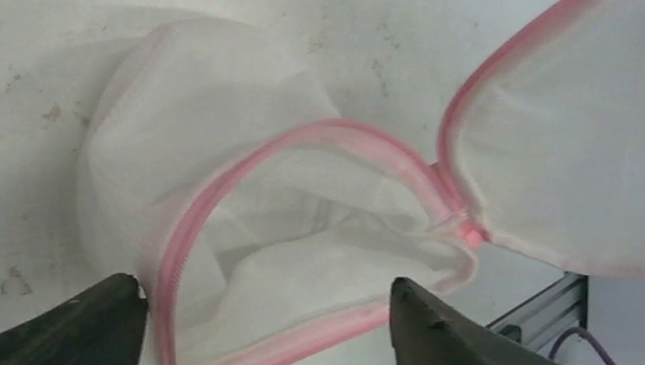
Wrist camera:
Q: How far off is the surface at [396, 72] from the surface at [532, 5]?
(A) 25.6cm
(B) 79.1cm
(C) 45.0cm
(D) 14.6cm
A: A
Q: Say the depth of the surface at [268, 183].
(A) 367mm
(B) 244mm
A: B
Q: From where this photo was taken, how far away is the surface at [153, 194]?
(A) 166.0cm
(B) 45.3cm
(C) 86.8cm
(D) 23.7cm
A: D
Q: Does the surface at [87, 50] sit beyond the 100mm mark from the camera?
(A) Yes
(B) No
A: A
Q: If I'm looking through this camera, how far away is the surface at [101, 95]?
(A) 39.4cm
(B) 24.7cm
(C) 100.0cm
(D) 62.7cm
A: B
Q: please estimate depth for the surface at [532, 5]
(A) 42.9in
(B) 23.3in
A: B
